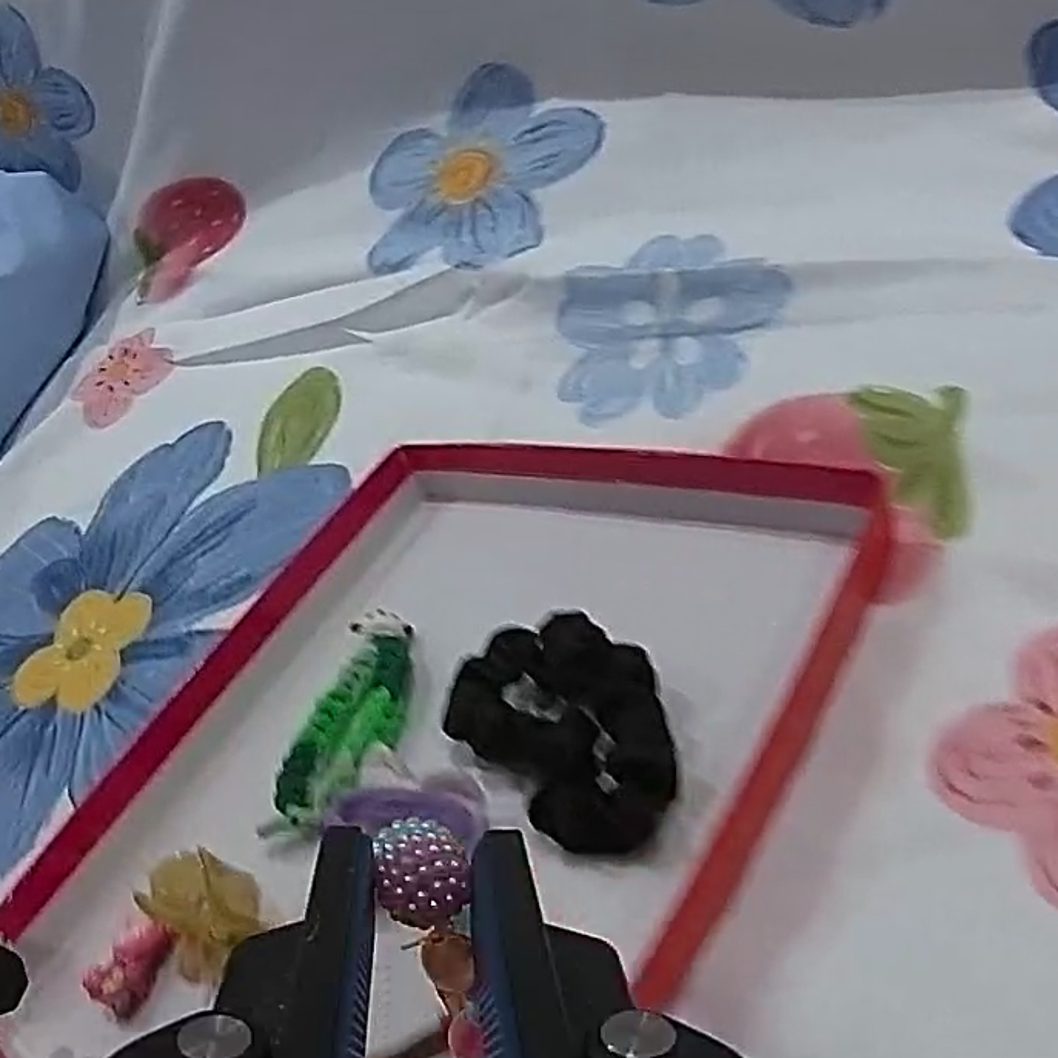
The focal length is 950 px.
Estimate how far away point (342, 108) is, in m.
0.52
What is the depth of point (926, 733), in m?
0.22
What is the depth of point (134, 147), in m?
0.61
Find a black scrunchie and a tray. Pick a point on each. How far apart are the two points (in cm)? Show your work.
Black scrunchie: pixel (558, 704), depth ≈ 27.4 cm
Tray: pixel (746, 572), depth ≈ 29.5 cm
Offset in the image plane ≈ 7.7 cm
Depth offset = 29.5 - 27.4 = 2.1 cm
Straight-line distance = √(offset in the image plane² + depth offset²) = √(7.7² + 2.1²) = 8.0 cm
